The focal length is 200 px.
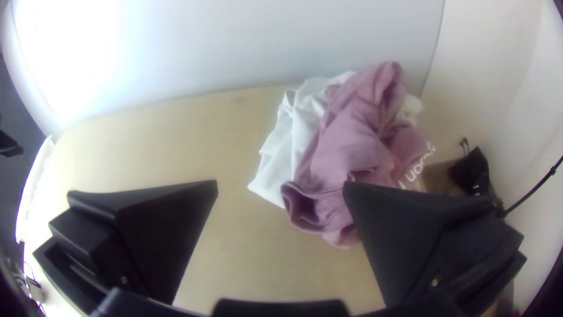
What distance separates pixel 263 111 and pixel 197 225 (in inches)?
12.91

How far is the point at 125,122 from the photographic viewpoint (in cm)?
43.1

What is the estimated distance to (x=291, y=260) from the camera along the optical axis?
21.4cm

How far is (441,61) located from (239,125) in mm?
692

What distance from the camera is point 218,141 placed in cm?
35.5

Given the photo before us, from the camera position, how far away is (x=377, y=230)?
0.233 ft

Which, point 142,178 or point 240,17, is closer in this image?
point 142,178

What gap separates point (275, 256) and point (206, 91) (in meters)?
0.51

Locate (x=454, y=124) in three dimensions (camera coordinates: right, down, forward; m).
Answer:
(0.707, -0.041, 0.601)

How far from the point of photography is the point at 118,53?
1.426 ft

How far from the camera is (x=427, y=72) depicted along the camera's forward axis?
1.829 ft

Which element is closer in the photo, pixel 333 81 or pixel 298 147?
pixel 298 147

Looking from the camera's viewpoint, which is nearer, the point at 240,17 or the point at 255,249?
the point at 255,249

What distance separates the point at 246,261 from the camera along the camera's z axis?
21.6 centimetres

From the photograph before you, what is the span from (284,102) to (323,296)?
0.31 meters

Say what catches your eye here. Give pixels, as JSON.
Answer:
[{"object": "mauve cloth", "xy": [352, 141]}]

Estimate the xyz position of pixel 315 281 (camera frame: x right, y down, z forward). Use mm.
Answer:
(41, 176, 193)

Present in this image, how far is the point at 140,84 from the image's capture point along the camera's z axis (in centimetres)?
53.0
